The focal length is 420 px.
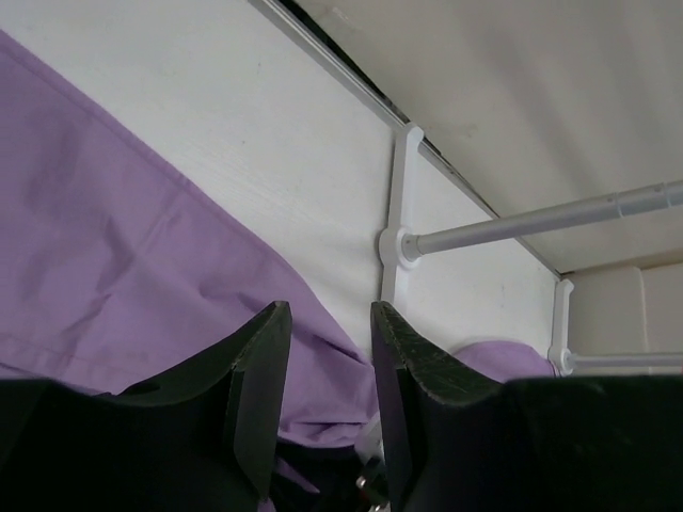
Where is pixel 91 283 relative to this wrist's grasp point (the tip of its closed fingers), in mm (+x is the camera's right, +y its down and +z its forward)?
(-177, -1, 149)

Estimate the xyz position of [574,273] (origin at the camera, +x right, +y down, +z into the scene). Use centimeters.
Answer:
(55.1, 2.7, 99.3)

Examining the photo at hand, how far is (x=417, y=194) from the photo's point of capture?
1.976 feet

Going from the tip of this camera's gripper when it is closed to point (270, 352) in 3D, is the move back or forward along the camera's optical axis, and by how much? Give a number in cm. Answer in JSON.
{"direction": "back", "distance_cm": 3.7}

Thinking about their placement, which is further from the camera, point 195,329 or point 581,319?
point 581,319

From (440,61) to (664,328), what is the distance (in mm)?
706

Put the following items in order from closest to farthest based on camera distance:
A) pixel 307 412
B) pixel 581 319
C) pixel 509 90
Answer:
pixel 307 412 < pixel 509 90 < pixel 581 319

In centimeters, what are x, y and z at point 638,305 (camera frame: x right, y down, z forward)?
(62.0, 9.2, 87.0)

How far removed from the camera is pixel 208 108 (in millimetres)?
391

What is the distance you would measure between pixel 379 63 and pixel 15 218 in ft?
1.482

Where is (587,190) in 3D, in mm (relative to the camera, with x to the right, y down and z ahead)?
(413, -122, 704)

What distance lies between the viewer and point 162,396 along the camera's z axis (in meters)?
0.065

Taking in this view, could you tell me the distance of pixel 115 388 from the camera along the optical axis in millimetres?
299

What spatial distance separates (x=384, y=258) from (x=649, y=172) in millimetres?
461

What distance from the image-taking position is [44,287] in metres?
0.279

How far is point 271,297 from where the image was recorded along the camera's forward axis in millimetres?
388

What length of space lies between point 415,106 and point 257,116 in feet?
0.906

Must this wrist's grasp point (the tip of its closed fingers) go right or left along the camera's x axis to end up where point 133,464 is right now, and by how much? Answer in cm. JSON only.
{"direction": "left", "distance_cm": 1.9}

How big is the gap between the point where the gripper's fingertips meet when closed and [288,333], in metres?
0.017

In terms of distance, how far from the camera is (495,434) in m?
0.039

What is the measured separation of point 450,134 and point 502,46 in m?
0.163

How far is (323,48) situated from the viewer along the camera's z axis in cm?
51.8

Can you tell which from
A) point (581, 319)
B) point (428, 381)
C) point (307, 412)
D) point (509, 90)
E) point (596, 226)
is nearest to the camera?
point (428, 381)

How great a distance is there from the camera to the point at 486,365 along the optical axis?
0.659 m

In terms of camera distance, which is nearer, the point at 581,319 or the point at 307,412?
the point at 307,412

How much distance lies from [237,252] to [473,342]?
0.418 meters

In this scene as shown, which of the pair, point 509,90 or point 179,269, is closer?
point 179,269
